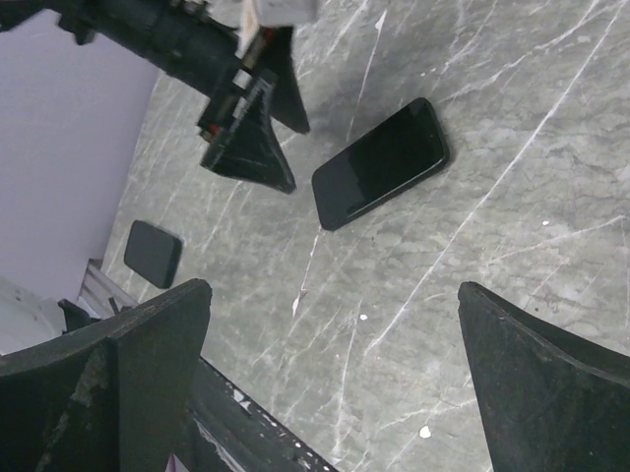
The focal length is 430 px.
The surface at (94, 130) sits 78.0 cm from the camera.
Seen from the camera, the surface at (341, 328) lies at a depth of 39.6 cm.
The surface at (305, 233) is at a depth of 45.0 cm.
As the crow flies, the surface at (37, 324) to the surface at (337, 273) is 32.6 cm.
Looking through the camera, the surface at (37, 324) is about 47.4 cm away.
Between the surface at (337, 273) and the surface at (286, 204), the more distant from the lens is the surface at (286, 204).
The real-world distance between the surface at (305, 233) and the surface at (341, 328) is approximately 10.9 cm.
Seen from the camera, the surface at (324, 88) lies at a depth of 47.0 cm.
